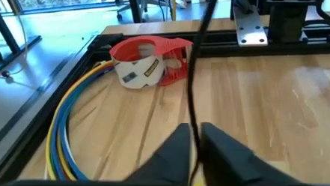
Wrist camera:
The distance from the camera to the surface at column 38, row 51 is 259 centimetres.
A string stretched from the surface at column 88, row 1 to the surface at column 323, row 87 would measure 348 centimetres.
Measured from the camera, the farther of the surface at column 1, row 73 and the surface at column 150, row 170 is the surface at column 1, row 73.
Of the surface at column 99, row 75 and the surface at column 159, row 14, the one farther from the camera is the surface at column 159, row 14.
